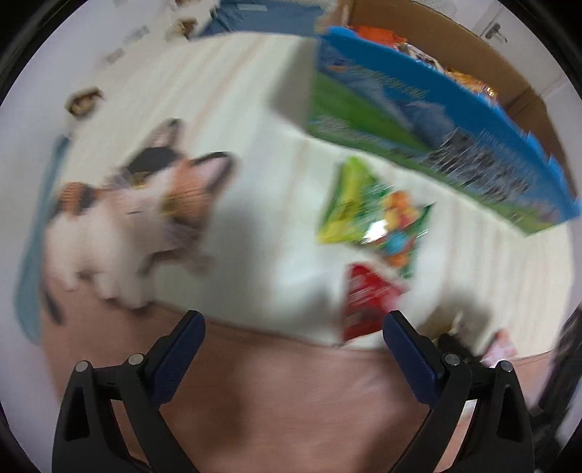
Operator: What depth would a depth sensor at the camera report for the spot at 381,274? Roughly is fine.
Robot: Around 16 cm.
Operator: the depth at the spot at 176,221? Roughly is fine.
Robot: Around 15 cm.
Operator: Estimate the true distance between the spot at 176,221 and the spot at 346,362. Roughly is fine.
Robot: Around 17 cm.
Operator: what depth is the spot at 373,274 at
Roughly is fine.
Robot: Around 16 cm.
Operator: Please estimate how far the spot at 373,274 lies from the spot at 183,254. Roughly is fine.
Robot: Around 15 cm.
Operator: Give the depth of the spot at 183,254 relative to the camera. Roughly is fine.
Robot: Around 15 cm.
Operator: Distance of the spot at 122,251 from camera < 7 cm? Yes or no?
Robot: No.
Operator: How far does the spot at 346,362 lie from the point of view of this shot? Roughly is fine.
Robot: Around 16 cm.
